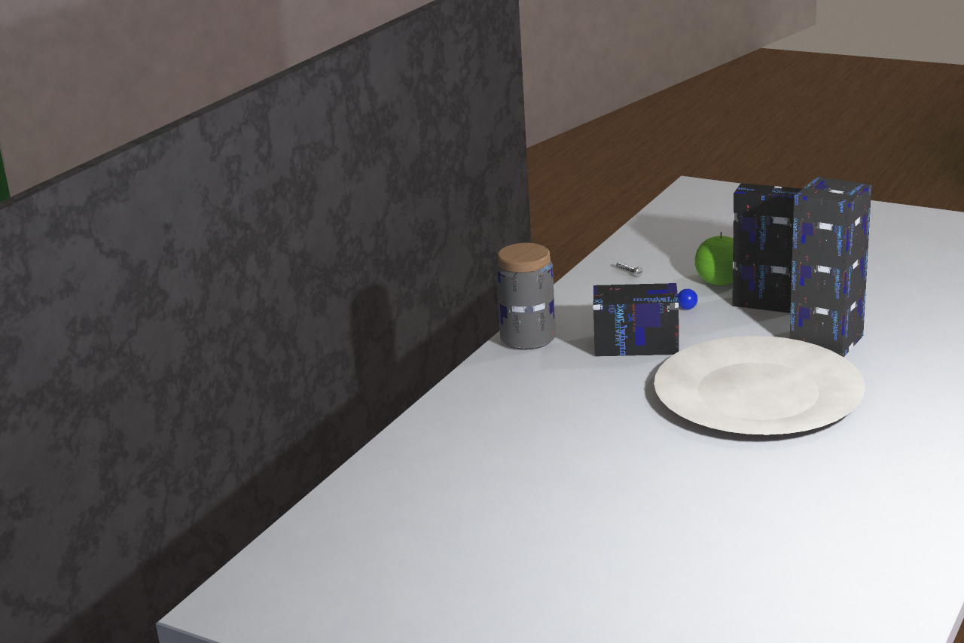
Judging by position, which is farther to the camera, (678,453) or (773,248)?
(773,248)

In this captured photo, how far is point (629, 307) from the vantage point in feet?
6.489

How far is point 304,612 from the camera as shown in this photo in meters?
1.537

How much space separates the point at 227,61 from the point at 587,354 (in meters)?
2.719

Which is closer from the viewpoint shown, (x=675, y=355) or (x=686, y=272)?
(x=675, y=355)

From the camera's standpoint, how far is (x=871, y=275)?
2192 mm

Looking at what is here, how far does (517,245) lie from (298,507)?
524mm

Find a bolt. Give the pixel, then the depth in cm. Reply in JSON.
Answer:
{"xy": [630, 269], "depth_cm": 224.5}

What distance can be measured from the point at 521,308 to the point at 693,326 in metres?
0.253

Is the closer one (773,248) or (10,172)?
(773,248)

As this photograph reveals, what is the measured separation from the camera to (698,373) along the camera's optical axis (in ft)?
6.362

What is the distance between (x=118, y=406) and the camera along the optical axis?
1.902 m

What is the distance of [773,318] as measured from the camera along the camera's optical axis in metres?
2.084

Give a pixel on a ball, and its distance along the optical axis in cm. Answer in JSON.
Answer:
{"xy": [687, 299], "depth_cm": 210.9}

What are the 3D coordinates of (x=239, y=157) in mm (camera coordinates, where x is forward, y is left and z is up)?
(2031, 333, 225)

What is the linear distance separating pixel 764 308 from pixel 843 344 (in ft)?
0.586

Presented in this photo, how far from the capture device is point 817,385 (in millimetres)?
1896

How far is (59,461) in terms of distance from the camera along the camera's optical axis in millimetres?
1824

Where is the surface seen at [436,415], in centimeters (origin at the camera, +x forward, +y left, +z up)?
(189.4, 5.8, -12.1)
